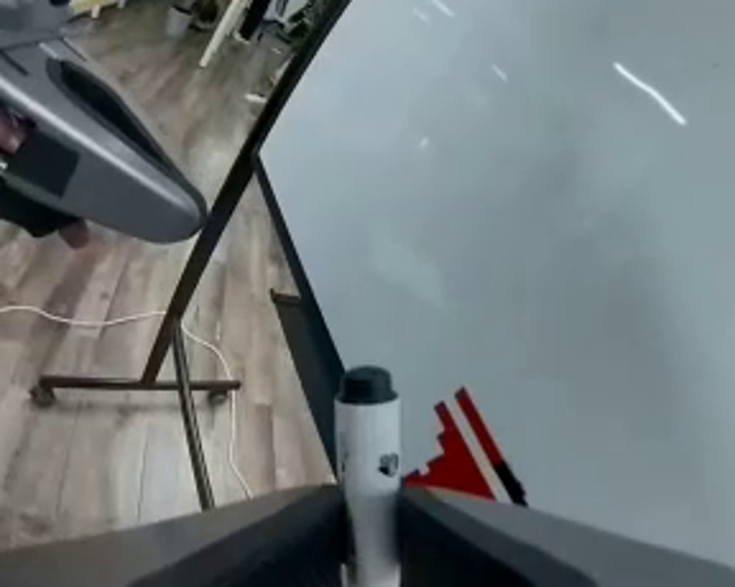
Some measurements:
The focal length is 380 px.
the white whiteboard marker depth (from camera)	4 inches
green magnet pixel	not in this picture
